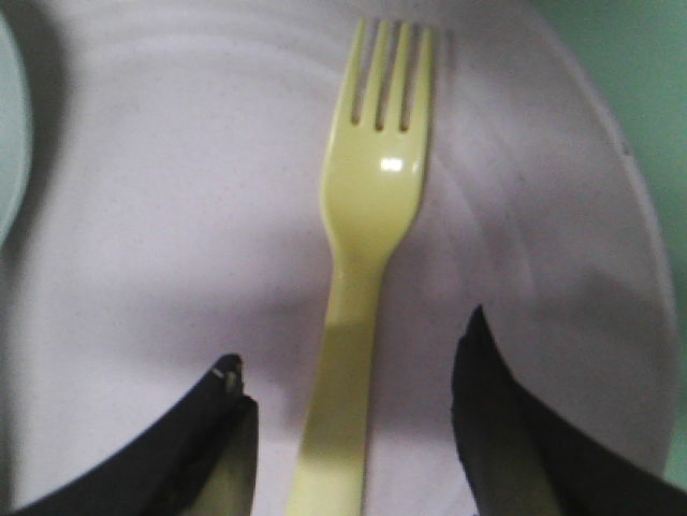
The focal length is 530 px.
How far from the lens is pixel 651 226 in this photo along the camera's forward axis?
12.6 cm

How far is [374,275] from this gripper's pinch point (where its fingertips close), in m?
0.03

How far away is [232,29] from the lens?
0.14 meters

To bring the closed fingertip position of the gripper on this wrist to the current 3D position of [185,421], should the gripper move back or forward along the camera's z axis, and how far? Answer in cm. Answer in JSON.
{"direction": "back", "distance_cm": 3.1}

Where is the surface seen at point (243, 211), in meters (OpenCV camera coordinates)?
(-0.026, -0.009, 0.143)

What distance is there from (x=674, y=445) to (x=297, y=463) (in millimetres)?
107

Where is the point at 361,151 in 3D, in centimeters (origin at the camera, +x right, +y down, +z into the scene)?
(0.5, -2.4, 13.3)

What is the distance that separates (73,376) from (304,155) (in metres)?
0.09

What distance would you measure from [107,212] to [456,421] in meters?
0.10

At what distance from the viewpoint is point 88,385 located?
0.493 feet

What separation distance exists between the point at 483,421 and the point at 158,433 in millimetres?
54

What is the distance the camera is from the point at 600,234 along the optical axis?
0.13 meters

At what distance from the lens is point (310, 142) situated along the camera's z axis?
0.14 meters

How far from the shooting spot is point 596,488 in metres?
0.07

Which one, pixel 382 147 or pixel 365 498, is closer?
pixel 382 147

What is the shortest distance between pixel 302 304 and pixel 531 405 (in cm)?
7.3

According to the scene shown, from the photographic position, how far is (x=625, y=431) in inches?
4.98

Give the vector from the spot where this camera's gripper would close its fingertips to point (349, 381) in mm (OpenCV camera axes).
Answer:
(-1, 4, 25)

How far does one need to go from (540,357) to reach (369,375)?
0.148ft

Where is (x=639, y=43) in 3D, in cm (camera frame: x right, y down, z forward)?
(7.6, -5.1, 13.5)

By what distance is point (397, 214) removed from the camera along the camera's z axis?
13.5 cm

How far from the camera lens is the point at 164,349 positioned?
0.487 ft

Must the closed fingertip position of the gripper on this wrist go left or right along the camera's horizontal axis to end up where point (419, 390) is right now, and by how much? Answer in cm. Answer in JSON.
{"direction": "right", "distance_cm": 1.9}

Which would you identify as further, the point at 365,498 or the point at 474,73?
the point at 365,498
